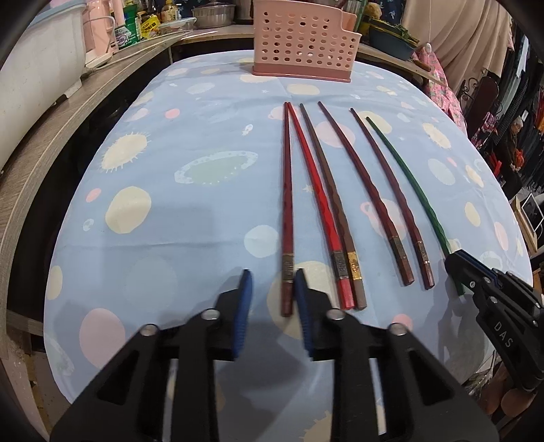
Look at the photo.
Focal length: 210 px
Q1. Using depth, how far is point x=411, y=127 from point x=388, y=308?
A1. My estimate is 10.8 in.

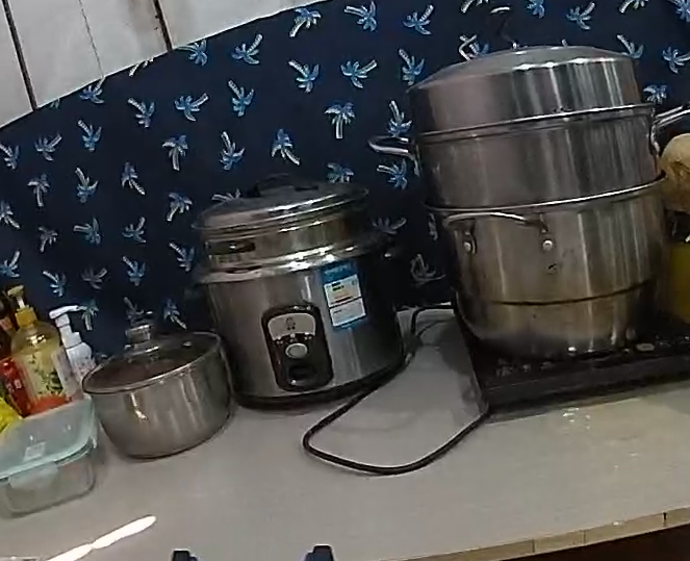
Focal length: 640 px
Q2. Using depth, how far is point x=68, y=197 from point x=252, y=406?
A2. My estimate is 20.3 in.

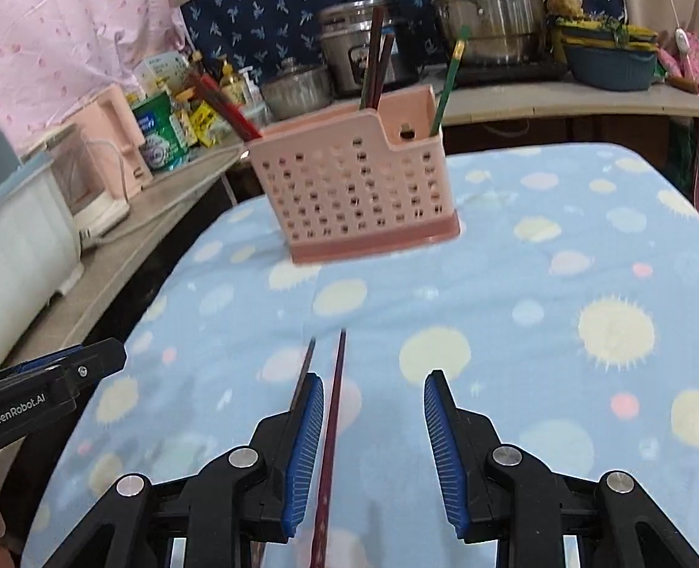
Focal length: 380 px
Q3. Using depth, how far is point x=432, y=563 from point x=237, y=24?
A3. My estimate is 56.1 in.

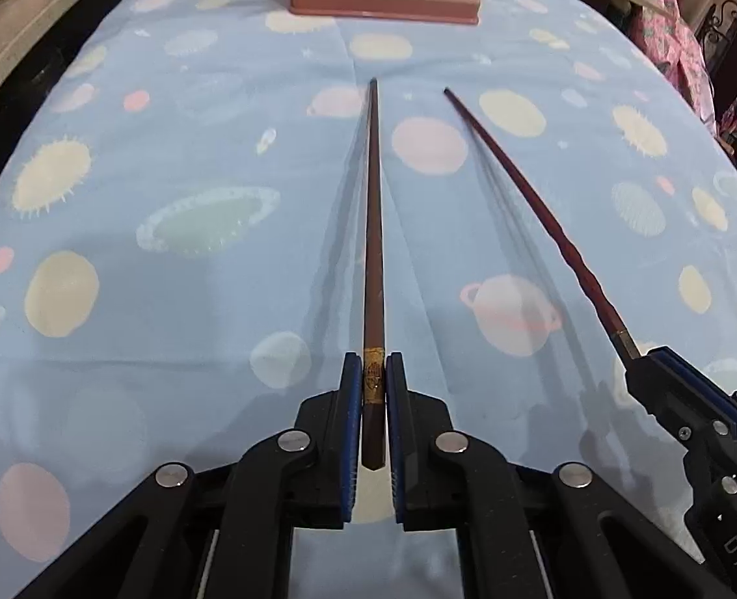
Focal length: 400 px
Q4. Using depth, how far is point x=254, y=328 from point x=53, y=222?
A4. My estimate is 5.5 in.

